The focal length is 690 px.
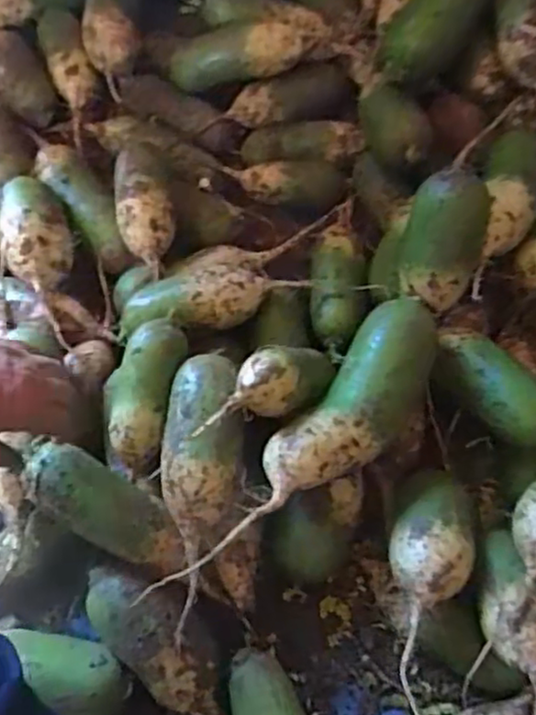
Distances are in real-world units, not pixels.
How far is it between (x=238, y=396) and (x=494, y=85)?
45.2 cm

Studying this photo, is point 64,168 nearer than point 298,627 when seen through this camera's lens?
No

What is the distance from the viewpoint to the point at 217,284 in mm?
640

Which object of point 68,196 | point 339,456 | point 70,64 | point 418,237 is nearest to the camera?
point 339,456

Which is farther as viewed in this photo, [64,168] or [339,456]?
[64,168]

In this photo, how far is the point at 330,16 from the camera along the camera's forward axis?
846 millimetres

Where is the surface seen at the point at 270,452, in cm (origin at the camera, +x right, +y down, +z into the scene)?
(0.2, 7.6, 54.4)

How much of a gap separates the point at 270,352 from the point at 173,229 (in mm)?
214

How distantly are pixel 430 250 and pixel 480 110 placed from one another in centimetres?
25.5

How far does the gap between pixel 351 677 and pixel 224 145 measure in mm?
579

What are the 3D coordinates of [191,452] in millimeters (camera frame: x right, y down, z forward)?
(-61, 75, 542)

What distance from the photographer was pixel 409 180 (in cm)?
70.2

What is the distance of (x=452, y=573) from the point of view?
0.518 meters

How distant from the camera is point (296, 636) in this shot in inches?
23.57

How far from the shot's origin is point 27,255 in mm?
677

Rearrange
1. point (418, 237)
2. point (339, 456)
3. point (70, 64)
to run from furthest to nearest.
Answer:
point (70, 64), point (418, 237), point (339, 456)

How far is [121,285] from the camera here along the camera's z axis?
70.0cm

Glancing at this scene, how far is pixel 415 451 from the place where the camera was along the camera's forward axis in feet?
2.025

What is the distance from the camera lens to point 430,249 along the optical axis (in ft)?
1.911

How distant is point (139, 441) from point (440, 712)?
340 millimetres

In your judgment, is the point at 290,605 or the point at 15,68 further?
the point at 15,68

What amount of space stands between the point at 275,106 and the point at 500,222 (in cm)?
32.5

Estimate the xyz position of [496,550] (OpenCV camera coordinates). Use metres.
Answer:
(0.189, 0.159, 0.554)
